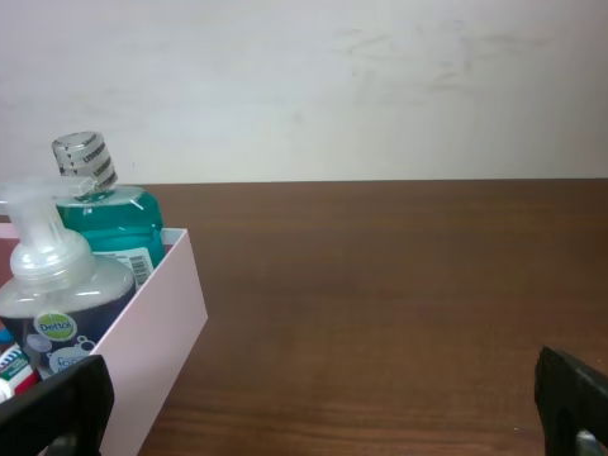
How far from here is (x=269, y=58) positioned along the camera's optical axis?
1.806 ft

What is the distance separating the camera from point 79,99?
0.603 metres

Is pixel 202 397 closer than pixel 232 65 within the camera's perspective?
Yes

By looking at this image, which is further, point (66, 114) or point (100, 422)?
point (66, 114)

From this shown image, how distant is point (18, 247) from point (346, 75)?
0.441m

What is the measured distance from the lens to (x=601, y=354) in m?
0.308

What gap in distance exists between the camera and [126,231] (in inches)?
11.18

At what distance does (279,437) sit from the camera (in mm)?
265

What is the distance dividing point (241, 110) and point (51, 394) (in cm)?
55.4

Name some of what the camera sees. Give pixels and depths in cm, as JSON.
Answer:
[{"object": "pump bottle", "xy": [51, 298], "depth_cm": 24.6}, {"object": "box wall", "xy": [147, 342], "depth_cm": 27.1}, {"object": "teal bottle", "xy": [108, 208], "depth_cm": 27.5}]

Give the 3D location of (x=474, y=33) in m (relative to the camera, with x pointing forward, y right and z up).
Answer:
(0.510, 0.214, 0.245)

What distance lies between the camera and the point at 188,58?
561 mm

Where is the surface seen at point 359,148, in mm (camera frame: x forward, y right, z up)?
(602, 81, 116)

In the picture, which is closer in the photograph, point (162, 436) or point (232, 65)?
point (162, 436)

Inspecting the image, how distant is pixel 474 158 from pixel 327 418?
1.487ft

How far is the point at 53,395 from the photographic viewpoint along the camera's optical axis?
75 millimetres

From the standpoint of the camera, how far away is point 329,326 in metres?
0.353

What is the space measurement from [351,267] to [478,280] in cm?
12.3
